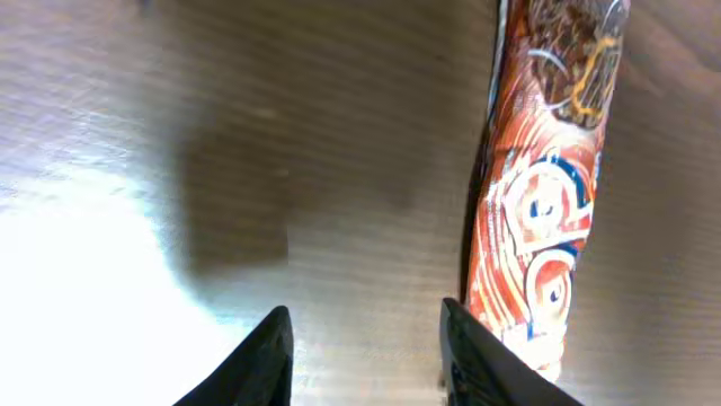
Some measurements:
direct distance the point at x=522, y=237–the point at x=82, y=238 (cm):
13.5
distance from camera to the snack bar @ x=553, y=193 (cm):
12.4
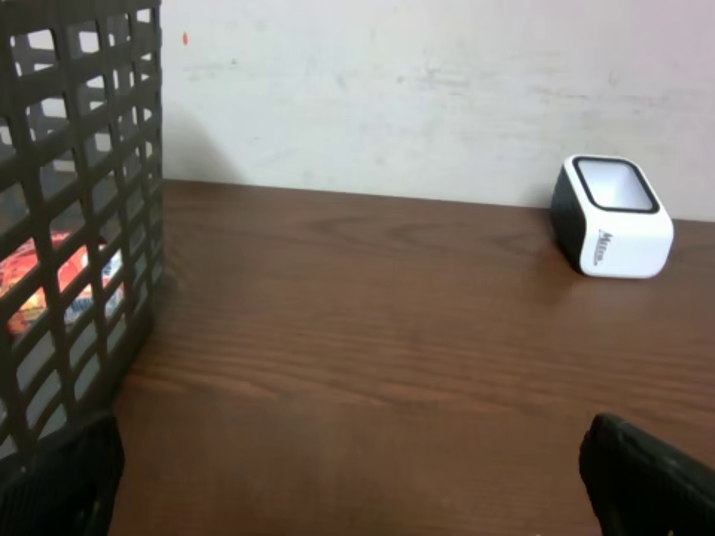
direct distance the basket wall @ x=18, y=224–the scanner @ x=612, y=219 (cm):
47.3
distance from camera to the basket wall @ x=18, y=224 (cm):
16.6
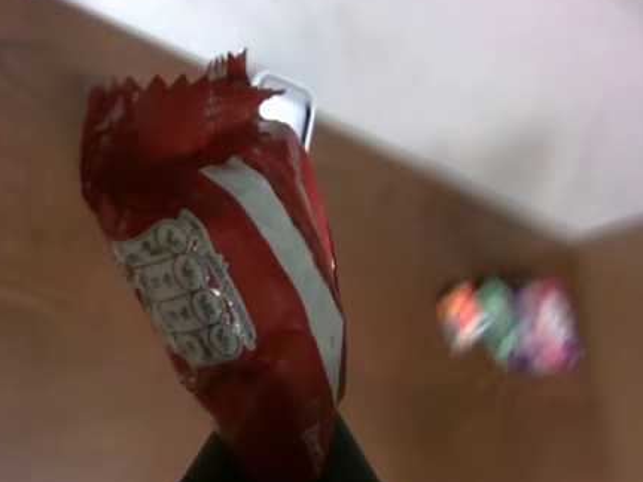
direct distance the point at x=5, y=243–the red packet @ x=225, y=307 (cm):
44.5
distance from camera to the point at x=368, y=252 (cm):
69.3
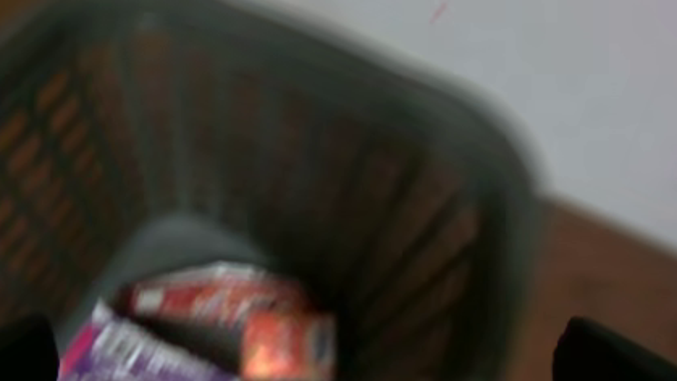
direct distance the red packet @ x=236, y=312–the point at x=311, y=359 (cm):
7.6
distance from camera to the point at x=311, y=359 (cm):
42.1
